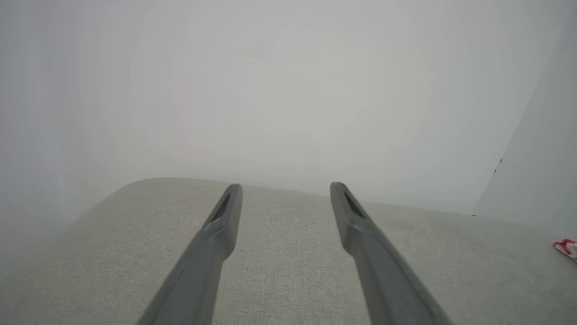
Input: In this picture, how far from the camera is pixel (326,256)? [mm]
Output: 311 mm
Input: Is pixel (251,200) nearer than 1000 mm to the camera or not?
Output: yes
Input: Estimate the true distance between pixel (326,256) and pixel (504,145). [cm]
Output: 75.5 cm
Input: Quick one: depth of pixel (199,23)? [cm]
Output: 50.0 cm
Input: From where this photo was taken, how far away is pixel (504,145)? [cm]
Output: 68.2 cm
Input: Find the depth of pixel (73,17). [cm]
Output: 47.9 cm
